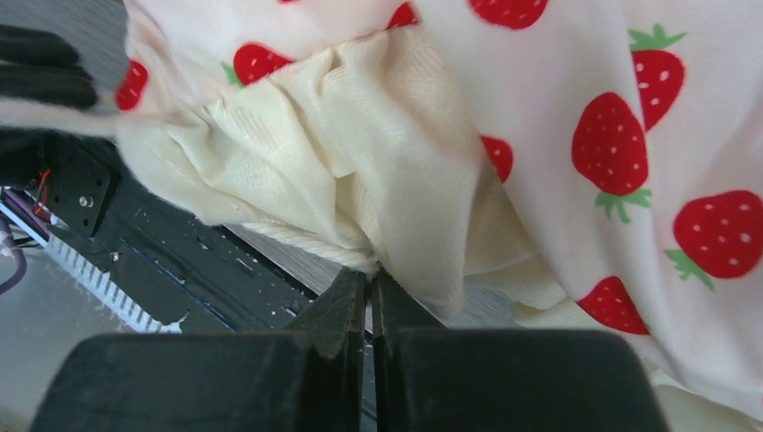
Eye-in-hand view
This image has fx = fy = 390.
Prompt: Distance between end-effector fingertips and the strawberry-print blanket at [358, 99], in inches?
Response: Around 3.1 in.

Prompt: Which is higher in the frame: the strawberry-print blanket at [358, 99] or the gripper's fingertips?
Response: The strawberry-print blanket at [358, 99].

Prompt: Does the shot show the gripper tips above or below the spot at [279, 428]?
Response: Above.

